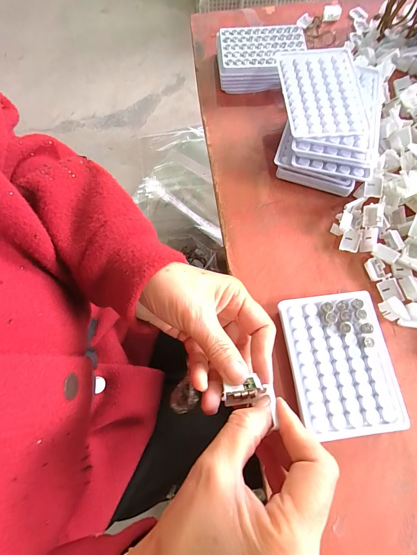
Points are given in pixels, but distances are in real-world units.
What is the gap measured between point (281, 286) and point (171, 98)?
109.1cm

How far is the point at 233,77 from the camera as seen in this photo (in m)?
0.38

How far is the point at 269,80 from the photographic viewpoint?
0.39 m

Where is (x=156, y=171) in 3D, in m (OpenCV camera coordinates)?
(-0.157, -0.323, 0.831)

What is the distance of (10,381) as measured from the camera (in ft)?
0.52

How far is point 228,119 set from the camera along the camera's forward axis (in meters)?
0.39

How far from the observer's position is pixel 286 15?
46.4cm

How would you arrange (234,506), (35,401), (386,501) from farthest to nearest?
(386,501)
(35,401)
(234,506)

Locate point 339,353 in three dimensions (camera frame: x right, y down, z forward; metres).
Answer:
(0.129, 0.075, 0.269)

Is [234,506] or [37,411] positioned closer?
[234,506]

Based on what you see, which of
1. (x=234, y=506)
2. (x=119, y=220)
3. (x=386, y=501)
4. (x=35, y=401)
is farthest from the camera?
(x=386, y=501)

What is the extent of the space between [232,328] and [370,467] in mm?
192

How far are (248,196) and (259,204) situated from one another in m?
0.02

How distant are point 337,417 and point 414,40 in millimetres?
557

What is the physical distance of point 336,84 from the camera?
0.33m

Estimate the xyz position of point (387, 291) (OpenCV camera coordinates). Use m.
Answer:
(0.198, 0.016, 0.303)

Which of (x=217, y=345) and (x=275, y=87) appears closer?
(x=217, y=345)

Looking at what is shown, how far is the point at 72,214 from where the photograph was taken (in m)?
0.22

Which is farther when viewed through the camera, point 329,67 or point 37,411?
point 329,67

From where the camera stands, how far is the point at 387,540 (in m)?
0.24

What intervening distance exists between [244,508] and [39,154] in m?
0.32

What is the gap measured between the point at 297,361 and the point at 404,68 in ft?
1.54

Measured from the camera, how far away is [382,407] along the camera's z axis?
25.4 cm
